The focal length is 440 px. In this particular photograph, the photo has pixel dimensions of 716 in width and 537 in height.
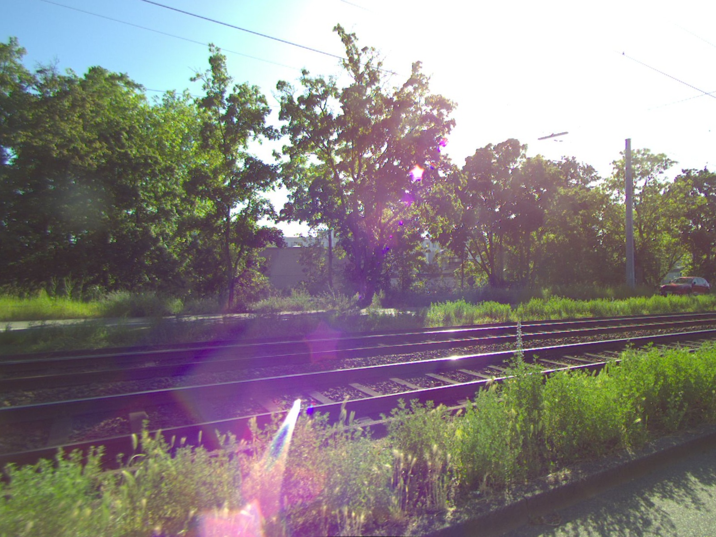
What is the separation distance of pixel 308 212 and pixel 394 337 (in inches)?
353

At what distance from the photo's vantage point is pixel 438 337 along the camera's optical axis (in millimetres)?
10549

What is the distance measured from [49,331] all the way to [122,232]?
19.1 m

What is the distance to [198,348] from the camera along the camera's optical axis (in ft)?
26.9

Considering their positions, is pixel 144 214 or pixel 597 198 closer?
pixel 144 214

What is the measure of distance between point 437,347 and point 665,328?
774cm

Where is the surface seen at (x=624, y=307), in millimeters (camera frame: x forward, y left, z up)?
(16785, -10341, -1459)

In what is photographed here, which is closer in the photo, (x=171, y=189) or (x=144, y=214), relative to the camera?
(x=171, y=189)

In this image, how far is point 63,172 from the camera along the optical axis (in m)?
21.0

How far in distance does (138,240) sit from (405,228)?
1323cm

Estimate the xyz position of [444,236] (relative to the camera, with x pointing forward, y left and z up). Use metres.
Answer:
(32.71, -6.46, 2.30)

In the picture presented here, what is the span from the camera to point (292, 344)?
29.7 feet

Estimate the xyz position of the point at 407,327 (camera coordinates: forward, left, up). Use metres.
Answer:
(11.52, -1.31, -1.48)

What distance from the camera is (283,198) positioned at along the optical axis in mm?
18981

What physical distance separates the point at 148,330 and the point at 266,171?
28.6 feet

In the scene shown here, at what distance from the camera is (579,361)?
7.63 m

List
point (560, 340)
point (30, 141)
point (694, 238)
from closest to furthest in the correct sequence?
point (560, 340) < point (30, 141) < point (694, 238)

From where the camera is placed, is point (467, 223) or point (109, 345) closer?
point (109, 345)

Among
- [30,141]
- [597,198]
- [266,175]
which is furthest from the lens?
[597,198]

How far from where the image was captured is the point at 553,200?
32.9 m

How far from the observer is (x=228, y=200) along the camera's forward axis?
16471mm

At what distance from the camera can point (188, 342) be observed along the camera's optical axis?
29.2 ft

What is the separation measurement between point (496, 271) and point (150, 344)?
102ft
